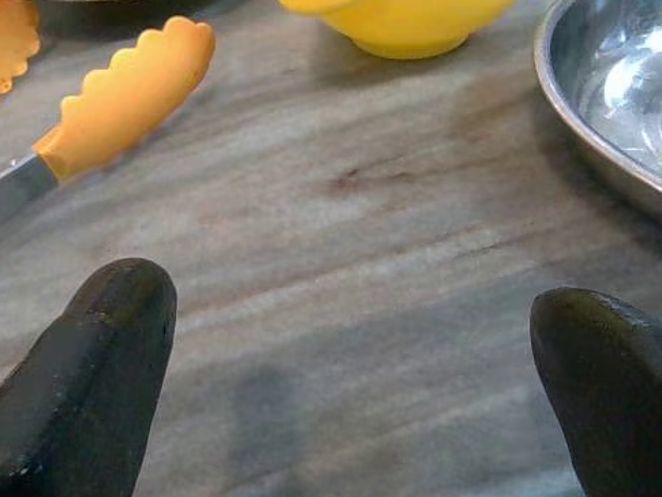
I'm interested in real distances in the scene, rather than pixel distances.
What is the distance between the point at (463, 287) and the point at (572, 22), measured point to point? 11.1 cm
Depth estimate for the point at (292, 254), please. 17.8 cm
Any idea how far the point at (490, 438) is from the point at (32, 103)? 23.0 cm
